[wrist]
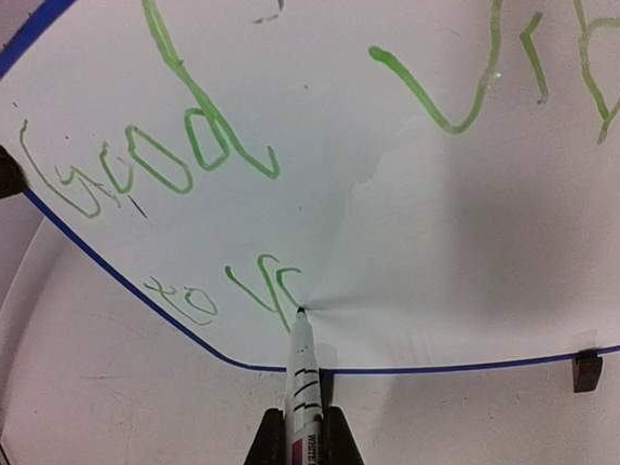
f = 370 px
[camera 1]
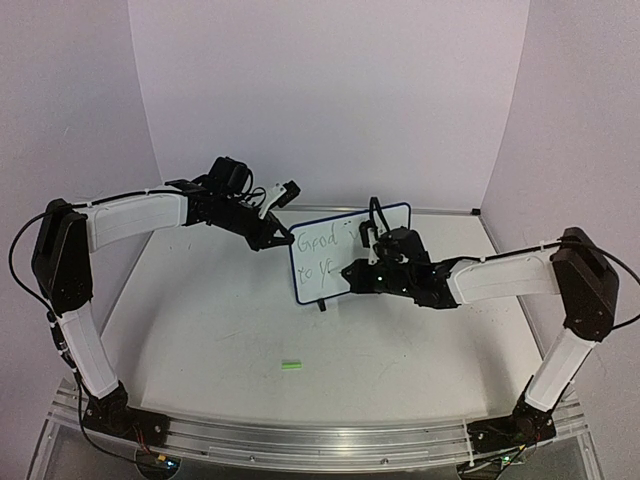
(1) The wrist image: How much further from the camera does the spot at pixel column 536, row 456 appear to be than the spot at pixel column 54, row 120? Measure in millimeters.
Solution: Roughly 62 millimeters farther from the camera.
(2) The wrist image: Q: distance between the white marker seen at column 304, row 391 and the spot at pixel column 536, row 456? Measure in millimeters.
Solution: I'd say 154 millimeters.
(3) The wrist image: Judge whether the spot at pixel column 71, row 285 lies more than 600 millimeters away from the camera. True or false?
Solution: False
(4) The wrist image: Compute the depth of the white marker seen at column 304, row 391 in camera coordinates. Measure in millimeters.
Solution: That's 99 millimeters.
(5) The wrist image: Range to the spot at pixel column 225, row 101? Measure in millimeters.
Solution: Roughly 78 millimeters.
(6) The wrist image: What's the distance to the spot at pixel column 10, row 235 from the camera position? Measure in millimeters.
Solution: 485 millimeters or so.
